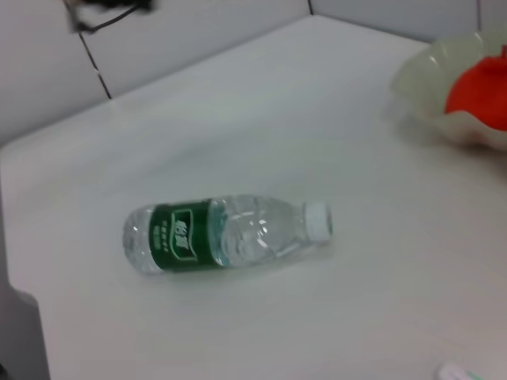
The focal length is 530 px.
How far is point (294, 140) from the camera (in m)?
0.622
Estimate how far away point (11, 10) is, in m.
0.780
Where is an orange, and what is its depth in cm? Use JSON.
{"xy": [493, 92], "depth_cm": 48.1}
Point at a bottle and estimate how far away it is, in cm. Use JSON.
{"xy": [224, 234], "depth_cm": 43.0}
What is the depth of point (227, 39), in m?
0.954
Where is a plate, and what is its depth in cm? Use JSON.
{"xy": [421, 91], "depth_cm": 56.7}
